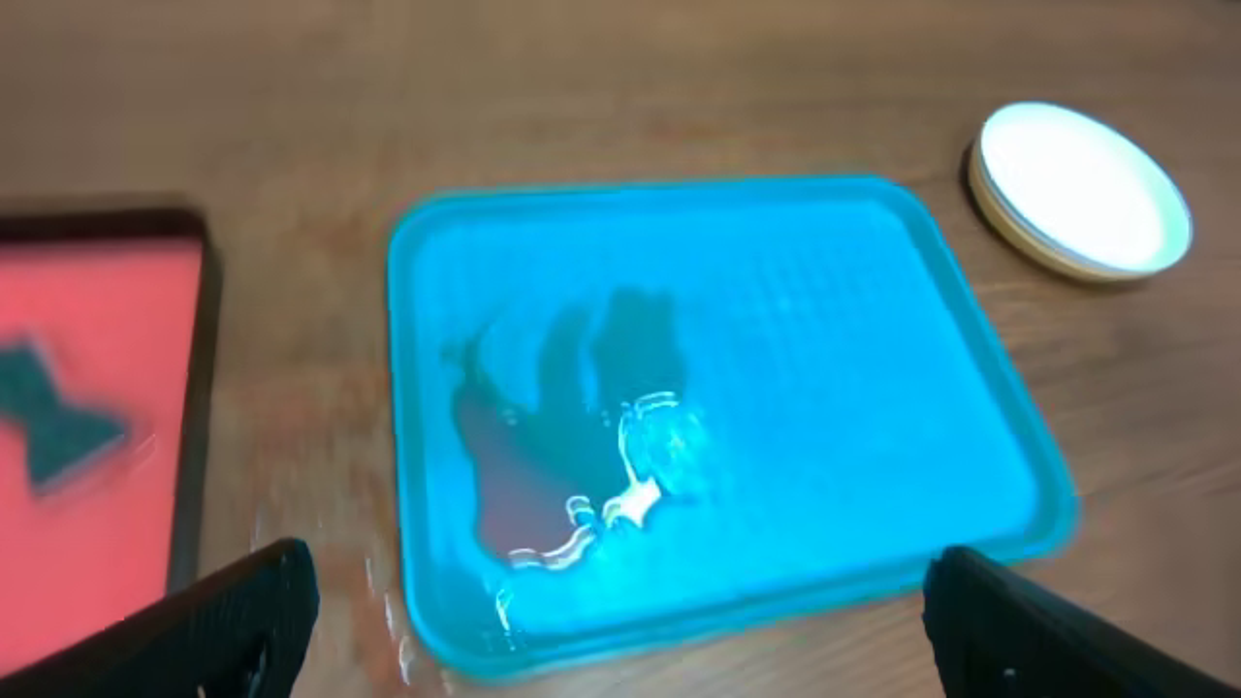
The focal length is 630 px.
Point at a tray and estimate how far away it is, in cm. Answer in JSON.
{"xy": [718, 417], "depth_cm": 40.1}
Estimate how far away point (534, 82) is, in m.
0.525
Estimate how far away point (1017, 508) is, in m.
0.402
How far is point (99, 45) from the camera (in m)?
0.474
